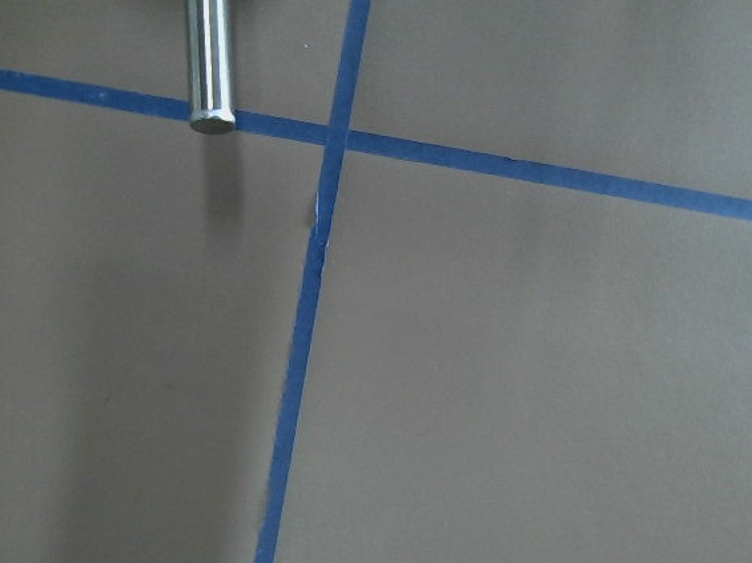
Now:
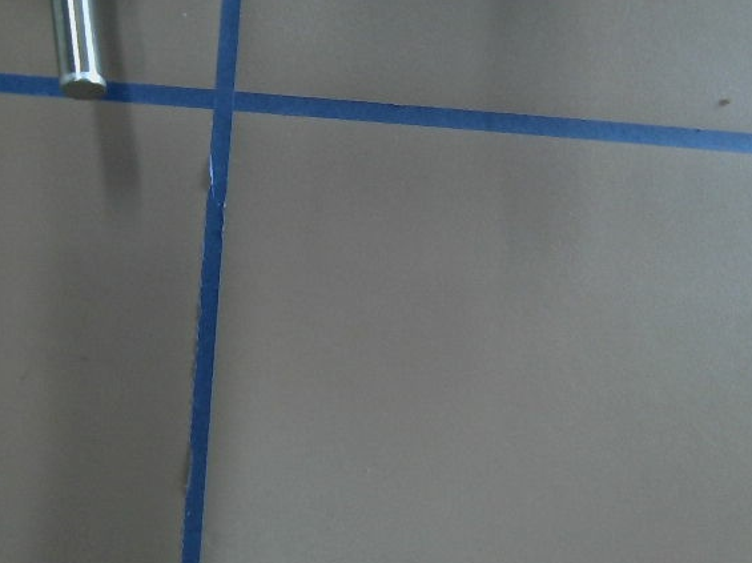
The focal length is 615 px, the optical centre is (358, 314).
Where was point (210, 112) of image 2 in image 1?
[322, 148]
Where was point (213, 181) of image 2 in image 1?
[318, 219]
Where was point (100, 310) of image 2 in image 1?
[191, 339]
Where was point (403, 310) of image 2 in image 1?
[498, 368]
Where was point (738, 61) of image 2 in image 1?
out of view
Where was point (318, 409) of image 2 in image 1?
[401, 459]
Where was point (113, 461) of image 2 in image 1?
[190, 492]
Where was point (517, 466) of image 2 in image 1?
[595, 535]
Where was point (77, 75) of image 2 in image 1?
[209, 112]
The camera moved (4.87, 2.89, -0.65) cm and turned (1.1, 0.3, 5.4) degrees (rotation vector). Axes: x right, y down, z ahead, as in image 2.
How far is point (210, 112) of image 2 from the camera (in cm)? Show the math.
In image 1: (322, 148)
Lens distortion: small
With the camera's turn undone = (322, 148) rotated by (-1.1, -0.3, -5.4) degrees = (304, 165)
Parallax in x = 304 − 210 = 94 px
Pixels from centre = 304 − 358 = -54 px
Depth = (focal length × move right − pixels from centre × move ahead) ÷ parallax = (615 × 4.87 − (-54) × (-0.65)) ÷ 94 = (2995.05 − 35.1) ÷ 94 = 2959.95 ÷ 94 = 31.5 cm
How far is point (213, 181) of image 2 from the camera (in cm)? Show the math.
In image 1: (318, 219)
Lens distortion: small
With the camera's turn undone = (318, 219) rotated by (-1.1, -0.3, -5.4) degrees = (307, 235)
Parallax in x = 307 − 213 = 94 px
Pixels from centre = 307 − 358 = -51 px
Depth = (focal length × move right − pixels from centre × move ahead) ÷ parallax = (615 × 4.87 − (-51) × (-0.65)) ÷ 94 = (2995.05 − 33.15) ÷ 94 = 2961.9 ÷ 94 = 31.5 cm
